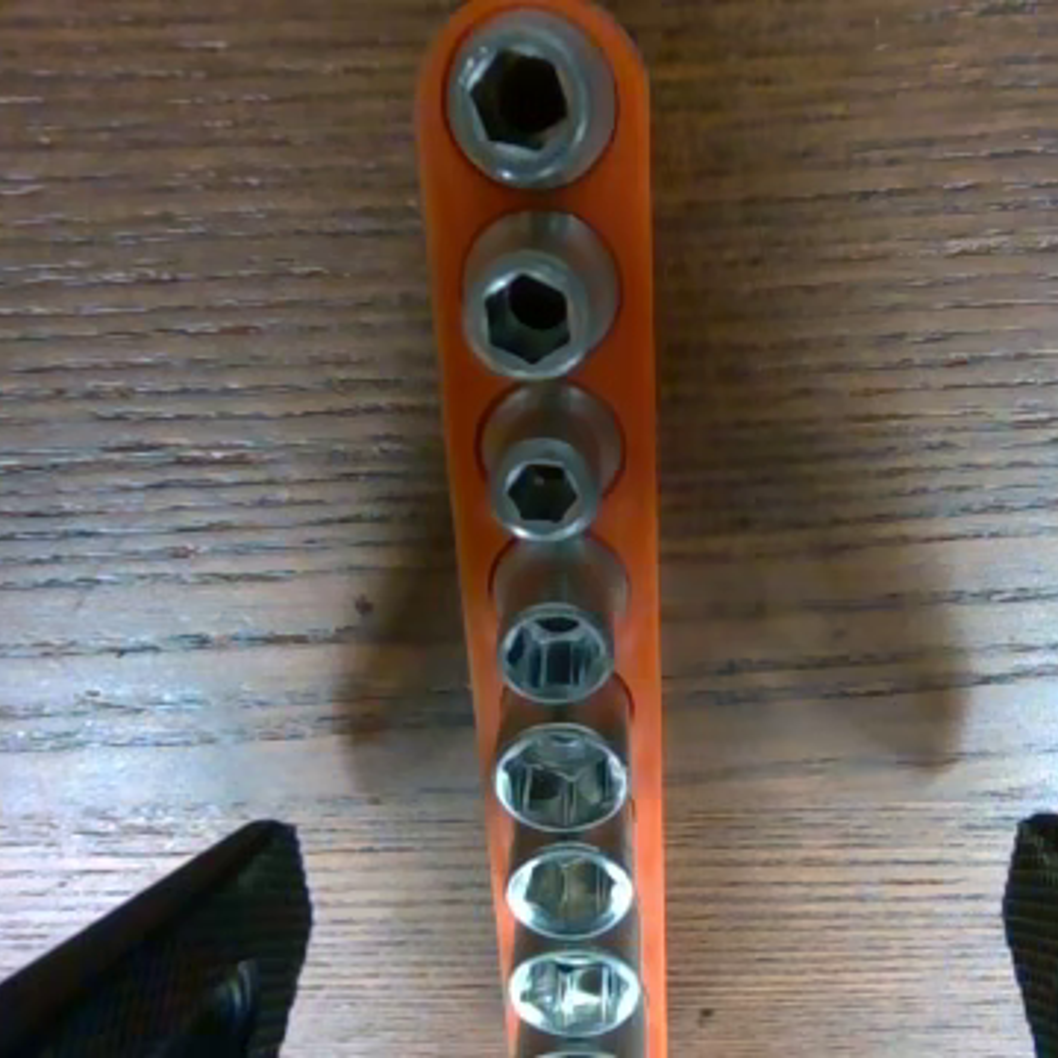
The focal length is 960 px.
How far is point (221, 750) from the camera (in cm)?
10.2
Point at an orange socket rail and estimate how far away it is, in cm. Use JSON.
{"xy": [533, 83], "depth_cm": 6.0}
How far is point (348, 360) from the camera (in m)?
0.084
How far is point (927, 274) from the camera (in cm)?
8.1
